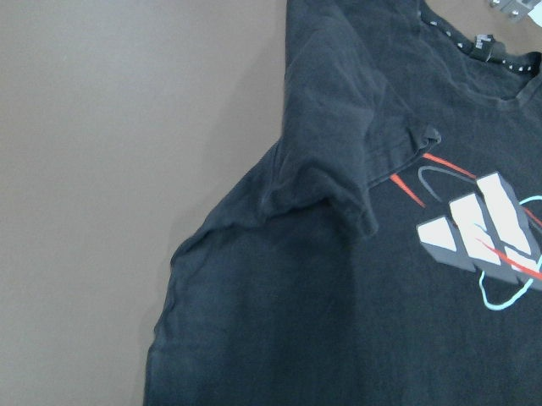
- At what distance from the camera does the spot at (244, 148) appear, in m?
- Its depth is about 0.303 meters.
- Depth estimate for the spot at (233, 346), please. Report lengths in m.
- The spot at (233, 346) sits about 0.244 meters away.
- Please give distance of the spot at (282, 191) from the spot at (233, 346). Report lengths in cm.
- It comes to 10.6 centimeters.
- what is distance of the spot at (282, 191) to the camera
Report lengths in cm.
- I'd say 27.4 centimeters.
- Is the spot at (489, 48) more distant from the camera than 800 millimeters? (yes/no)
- No
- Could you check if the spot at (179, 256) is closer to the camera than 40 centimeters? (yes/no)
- Yes
